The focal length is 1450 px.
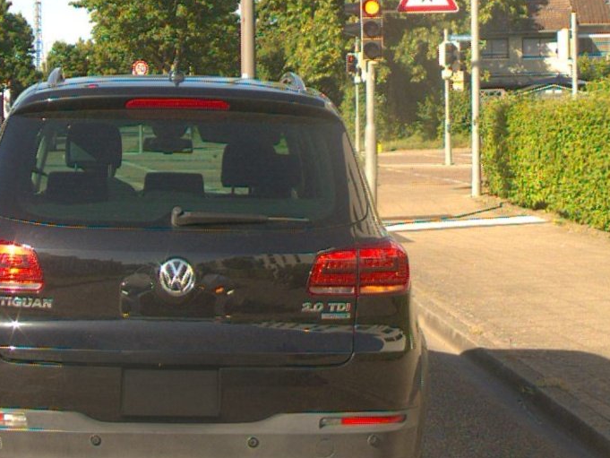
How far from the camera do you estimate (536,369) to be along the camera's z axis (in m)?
8.57

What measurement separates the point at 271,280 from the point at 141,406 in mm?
567

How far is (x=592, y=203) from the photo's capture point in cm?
1814

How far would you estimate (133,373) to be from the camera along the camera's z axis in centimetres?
475

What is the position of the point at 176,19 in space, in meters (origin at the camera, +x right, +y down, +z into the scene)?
(-6.07, -9.46, 67.89)

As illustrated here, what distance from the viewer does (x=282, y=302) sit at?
4.71 m

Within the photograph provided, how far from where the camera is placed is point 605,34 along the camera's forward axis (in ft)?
241

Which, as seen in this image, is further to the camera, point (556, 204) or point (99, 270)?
point (556, 204)

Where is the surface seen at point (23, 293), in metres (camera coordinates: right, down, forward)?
(-0.92, 0.20, 4.74)

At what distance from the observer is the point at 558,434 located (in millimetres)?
7278

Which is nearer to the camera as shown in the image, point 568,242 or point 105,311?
point 105,311

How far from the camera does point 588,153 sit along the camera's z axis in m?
18.0

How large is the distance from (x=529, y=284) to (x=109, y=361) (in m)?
8.25

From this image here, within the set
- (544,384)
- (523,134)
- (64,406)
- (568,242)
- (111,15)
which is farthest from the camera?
(111,15)

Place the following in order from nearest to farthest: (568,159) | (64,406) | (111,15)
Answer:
(64,406), (568,159), (111,15)

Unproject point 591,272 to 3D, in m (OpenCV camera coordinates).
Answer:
(2.58, 0.36, 13.36)

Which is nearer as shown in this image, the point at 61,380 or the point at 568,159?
the point at 61,380

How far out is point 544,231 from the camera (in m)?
17.8

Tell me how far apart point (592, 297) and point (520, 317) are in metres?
1.15

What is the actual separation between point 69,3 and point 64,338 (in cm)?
6569

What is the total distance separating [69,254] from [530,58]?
68.5 metres

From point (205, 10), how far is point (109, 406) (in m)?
66.3

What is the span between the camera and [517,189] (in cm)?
2200
